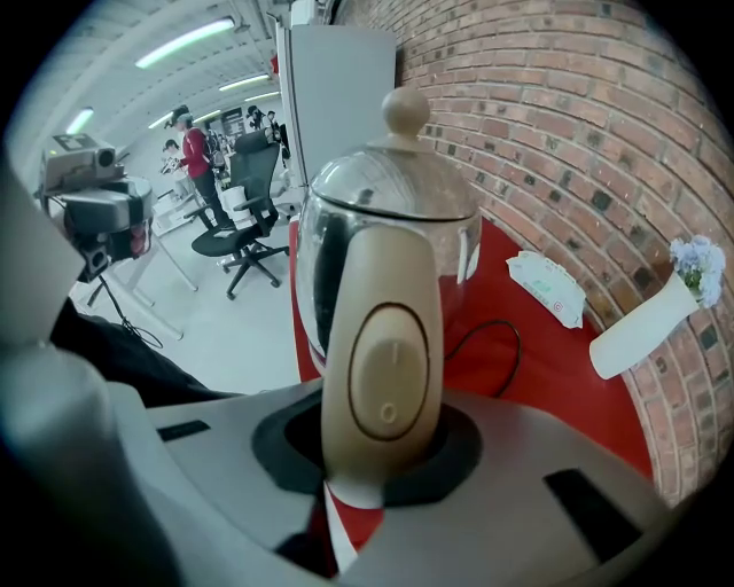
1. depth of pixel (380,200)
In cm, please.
~6.8 cm
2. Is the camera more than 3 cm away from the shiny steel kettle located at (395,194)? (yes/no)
Yes
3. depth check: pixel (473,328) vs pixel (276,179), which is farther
Pixel (276,179)
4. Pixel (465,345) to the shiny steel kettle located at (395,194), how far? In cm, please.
~24.3 cm
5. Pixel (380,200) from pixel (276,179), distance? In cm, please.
~232.4 cm
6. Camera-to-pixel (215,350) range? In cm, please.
~90.5 cm
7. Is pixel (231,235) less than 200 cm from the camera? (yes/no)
Yes
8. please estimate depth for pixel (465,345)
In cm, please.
~22.9 cm
